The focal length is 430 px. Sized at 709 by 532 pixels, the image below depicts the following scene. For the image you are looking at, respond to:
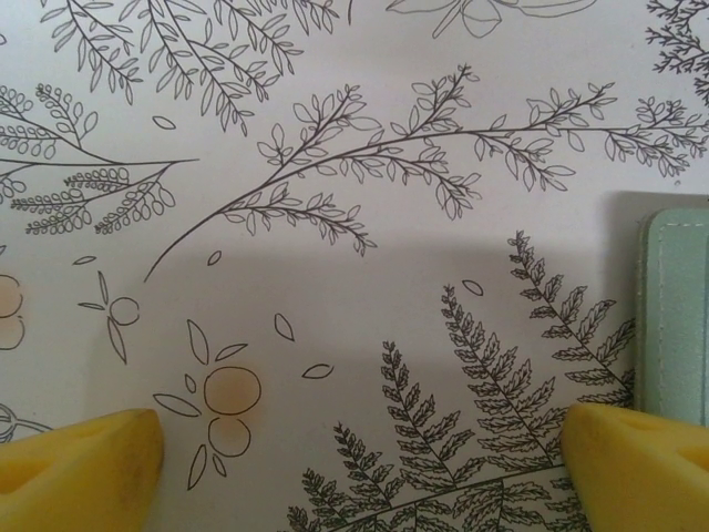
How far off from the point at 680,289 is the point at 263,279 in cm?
9.0

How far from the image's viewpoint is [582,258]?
3.76 inches

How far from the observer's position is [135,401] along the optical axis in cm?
9.6

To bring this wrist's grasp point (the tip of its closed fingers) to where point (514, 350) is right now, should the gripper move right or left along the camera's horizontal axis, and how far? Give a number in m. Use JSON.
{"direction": "right", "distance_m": 0.033}

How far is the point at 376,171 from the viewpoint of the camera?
0.098 m

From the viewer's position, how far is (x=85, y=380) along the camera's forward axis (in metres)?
0.096

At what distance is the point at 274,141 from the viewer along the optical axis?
0.099m

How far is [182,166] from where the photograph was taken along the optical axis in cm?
9.9

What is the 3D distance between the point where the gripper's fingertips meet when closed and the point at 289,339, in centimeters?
2.5

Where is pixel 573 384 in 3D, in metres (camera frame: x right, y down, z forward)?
(0.047, 0.026, 0.094)

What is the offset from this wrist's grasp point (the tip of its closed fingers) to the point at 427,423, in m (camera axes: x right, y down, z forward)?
(0.013, 0.000, 0.001)

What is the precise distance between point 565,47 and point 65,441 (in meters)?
0.130

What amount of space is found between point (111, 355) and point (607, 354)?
11.1 cm

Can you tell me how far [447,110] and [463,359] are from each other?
5.6 cm

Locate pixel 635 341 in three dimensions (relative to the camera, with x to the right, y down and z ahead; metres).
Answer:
(0.061, 0.017, 0.094)

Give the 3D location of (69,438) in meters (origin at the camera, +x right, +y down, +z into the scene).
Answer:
(-0.051, 0.030, 0.076)

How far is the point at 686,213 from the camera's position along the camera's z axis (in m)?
0.092

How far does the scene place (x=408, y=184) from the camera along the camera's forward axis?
9.7 centimetres

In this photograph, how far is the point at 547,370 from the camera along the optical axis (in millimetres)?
94

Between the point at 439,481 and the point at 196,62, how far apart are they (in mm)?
110

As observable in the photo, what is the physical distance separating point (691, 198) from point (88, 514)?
13.4 cm
